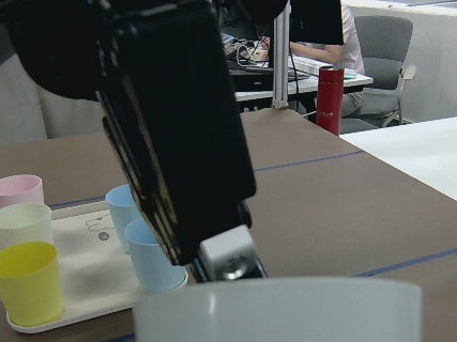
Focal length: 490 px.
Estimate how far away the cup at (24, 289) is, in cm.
57.3
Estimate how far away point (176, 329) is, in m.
0.140
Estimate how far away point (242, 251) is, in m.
0.208
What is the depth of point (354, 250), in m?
0.715
